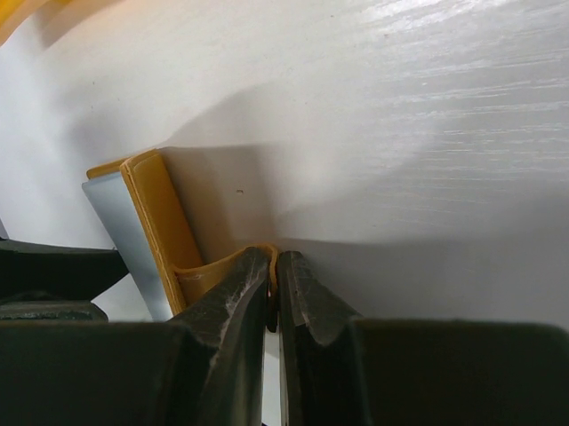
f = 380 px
1. Could you estimate how far the point at (467, 160) is from the camera?
around 9.6 cm
2. Could you estimate how far the point at (86, 293) is from the camera?
around 23.5 cm
3. Could you estimate how far the point at (55, 185) is from the camera?
around 33.1 cm
4. Could you estimate how far the point at (300, 209) is from the camera?
around 14.2 cm
5. Could you estimate how far the point at (421, 121) is from the camera?
around 10.0 cm
6. Could you estimate how far the point at (344, 114) is from the camera?
around 11.5 cm
7. What's the depth to the point at (179, 141)?
around 17.9 cm
